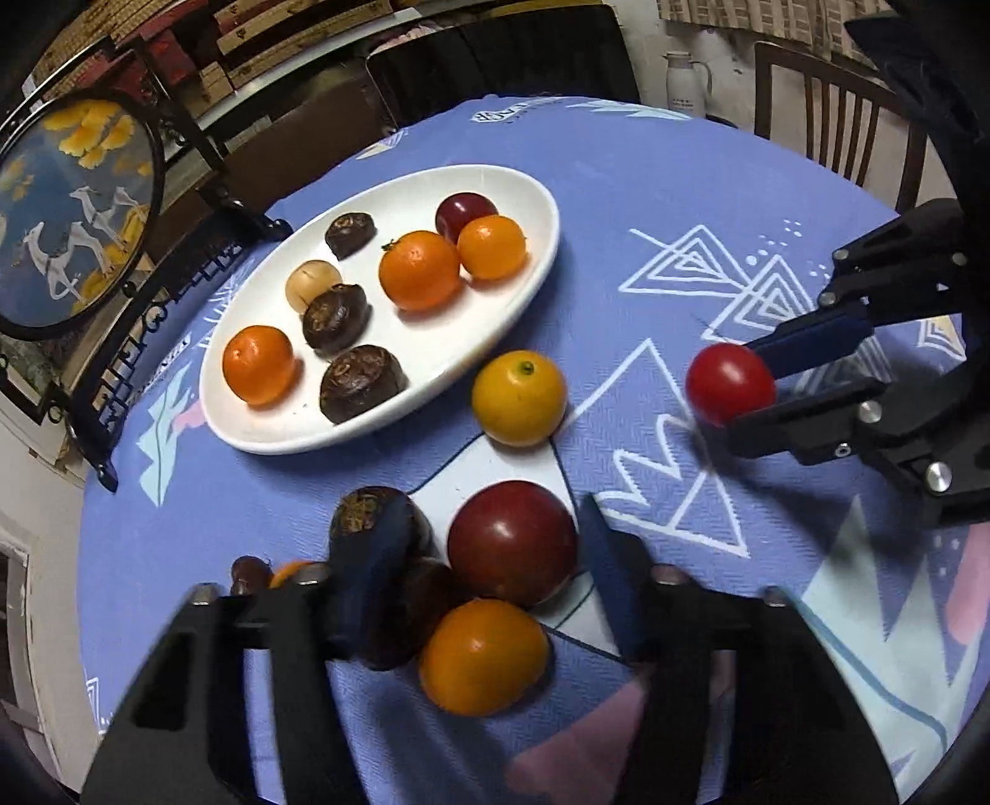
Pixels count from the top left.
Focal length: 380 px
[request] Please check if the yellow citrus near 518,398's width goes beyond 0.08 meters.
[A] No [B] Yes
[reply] [A] No
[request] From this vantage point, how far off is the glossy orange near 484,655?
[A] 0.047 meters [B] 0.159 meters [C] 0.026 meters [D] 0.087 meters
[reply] [D] 0.087 meters
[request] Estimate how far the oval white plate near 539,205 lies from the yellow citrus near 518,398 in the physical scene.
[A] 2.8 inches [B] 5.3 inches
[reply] [B] 5.3 inches
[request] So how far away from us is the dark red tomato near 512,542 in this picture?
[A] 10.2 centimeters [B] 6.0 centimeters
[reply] [A] 10.2 centimeters
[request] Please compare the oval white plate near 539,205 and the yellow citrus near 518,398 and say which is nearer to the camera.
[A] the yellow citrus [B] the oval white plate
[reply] [A] the yellow citrus
